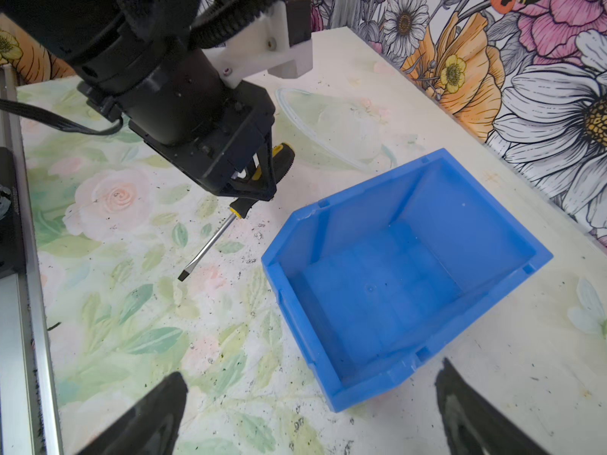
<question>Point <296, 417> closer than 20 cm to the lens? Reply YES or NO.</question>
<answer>NO</answer>
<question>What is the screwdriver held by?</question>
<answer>The screwdriver is held in the jaws of a black gripper.</answer>
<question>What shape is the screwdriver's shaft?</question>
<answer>The screwdriver's shaft is long, thin and straight.</answer>
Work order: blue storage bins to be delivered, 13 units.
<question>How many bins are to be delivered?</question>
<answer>The work order lists 13 units.</answer>
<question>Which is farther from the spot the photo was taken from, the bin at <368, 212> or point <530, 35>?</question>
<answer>point <530, 35></answer>
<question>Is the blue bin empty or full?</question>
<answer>The blue bin is empty.</answer>
